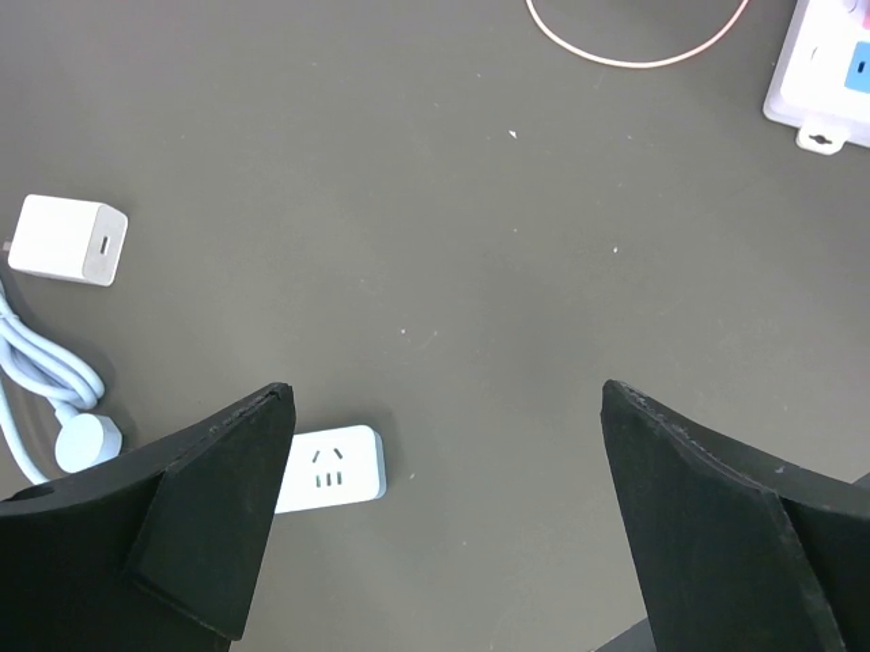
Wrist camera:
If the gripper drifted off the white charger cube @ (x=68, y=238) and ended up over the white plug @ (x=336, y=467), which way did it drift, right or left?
Right
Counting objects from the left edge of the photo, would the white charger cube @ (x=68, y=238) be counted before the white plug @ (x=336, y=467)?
Yes
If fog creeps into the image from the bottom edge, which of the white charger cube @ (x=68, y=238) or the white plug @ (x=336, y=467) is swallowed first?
The white plug
